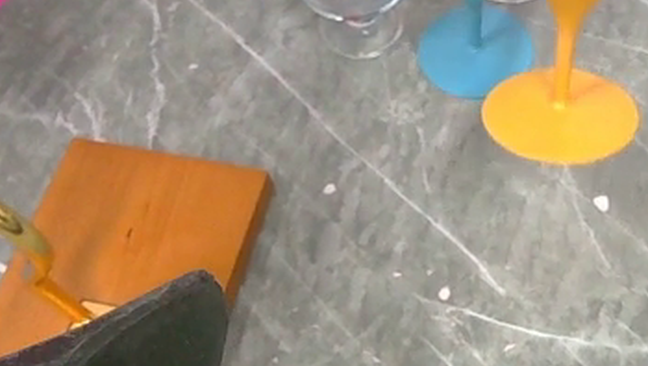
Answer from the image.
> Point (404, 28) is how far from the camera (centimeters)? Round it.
About 53 centimeters.
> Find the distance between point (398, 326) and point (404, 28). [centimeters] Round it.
About 20 centimeters.
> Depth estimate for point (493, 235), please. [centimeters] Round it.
About 44 centimeters.
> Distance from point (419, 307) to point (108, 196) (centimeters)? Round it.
About 18 centimeters.
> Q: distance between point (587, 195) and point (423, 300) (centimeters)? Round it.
About 11 centimeters.
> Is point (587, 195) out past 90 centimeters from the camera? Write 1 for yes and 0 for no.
0
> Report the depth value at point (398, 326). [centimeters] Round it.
About 43 centimeters.
